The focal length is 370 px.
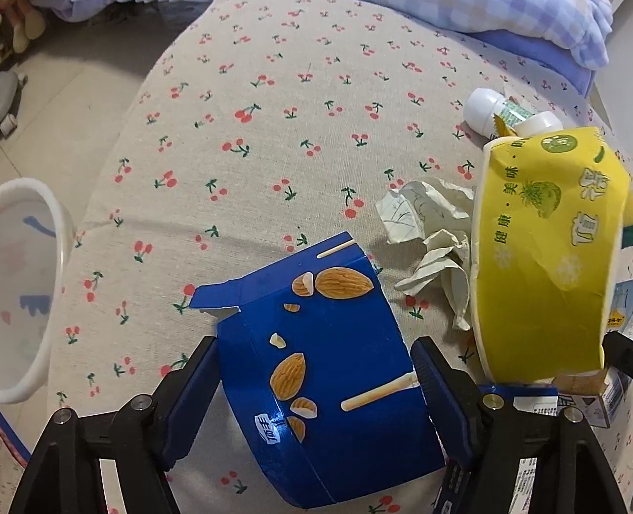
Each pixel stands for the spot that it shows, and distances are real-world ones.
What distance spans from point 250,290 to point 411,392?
0.064 m

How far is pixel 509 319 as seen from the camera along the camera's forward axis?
0.353 ft

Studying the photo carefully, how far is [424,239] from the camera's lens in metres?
0.139

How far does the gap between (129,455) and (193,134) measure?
0.179 m

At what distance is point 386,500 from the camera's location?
0.379ft

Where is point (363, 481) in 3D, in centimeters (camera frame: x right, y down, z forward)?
(1.5, 7.4, 8.0)

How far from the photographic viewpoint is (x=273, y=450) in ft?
0.289

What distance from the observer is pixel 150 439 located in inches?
2.14

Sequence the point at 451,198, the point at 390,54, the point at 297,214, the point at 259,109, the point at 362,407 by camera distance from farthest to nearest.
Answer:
the point at 390,54 → the point at 259,109 → the point at 297,214 → the point at 451,198 → the point at 362,407

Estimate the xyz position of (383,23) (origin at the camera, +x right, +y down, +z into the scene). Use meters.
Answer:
(0.066, -0.237, 0.234)

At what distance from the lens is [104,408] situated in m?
0.116

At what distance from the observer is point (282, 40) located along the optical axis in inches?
8.22

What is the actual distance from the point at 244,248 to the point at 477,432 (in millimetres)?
127

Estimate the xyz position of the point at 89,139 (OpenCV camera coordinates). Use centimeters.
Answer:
(-51.6, -27.0, 51.0)

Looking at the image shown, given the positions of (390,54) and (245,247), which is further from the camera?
(390,54)

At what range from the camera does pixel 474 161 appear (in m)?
0.187

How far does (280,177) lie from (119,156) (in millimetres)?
118

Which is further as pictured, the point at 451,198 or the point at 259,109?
the point at 259,109

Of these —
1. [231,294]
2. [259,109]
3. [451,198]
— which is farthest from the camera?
[259,109]

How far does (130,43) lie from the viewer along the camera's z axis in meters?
0.622

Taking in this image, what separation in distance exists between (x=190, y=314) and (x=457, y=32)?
382mm

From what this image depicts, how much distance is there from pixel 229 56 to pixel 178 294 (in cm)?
19.3

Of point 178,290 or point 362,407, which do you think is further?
point 178,290
